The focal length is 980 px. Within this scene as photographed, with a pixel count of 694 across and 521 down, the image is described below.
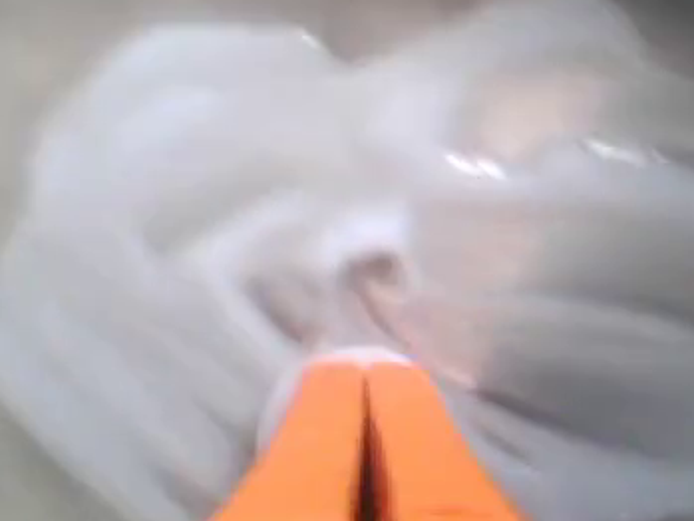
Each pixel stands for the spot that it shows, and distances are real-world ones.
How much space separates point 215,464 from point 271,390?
0.012m

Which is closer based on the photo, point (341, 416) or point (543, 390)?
point (341, 416)

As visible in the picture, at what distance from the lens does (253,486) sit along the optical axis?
89 mm

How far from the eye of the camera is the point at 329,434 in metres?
0.098

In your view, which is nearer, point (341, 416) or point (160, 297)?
point (341, 416)

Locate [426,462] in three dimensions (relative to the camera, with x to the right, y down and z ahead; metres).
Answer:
(0.008, 0.019, 0.094)

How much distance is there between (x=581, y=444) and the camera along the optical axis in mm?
124

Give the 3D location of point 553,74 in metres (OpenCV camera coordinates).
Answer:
(0.025, -0.022, 0.117)

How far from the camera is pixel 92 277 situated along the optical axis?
0.406ft

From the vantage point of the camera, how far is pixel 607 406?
0.124 metres

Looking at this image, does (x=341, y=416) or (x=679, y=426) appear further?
(x=679, y=426)

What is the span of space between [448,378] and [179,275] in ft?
0.118

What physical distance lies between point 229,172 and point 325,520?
0.051 metres

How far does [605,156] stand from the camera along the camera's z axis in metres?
0.118

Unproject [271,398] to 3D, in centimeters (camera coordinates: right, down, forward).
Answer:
(-0.9, 1.7, 12.5)

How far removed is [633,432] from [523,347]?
0.68 inches

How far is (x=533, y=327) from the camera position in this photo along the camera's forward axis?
122 millimetres

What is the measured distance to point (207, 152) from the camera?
12.0cm

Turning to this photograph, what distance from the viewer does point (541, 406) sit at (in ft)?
0.407

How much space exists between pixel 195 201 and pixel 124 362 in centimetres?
2.2

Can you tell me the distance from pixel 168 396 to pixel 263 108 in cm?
3.8
